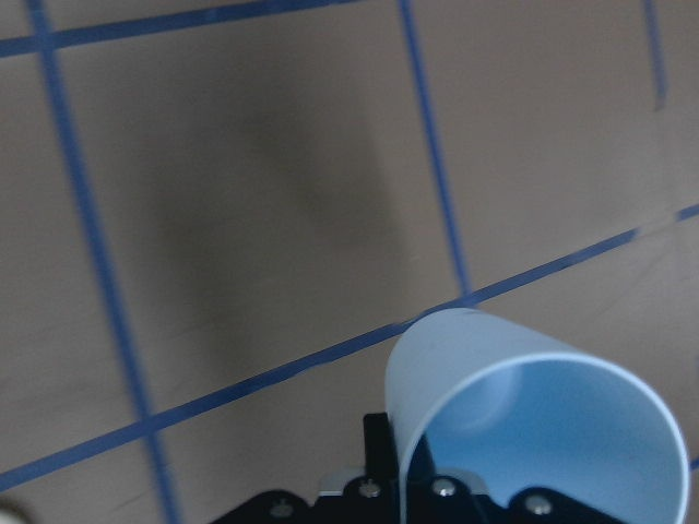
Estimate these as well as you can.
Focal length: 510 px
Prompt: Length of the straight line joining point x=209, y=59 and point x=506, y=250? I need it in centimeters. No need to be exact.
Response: 26

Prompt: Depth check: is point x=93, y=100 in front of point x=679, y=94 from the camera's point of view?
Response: Yes

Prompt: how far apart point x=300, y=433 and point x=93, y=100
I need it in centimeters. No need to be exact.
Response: 26

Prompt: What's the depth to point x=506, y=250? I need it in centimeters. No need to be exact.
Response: 41

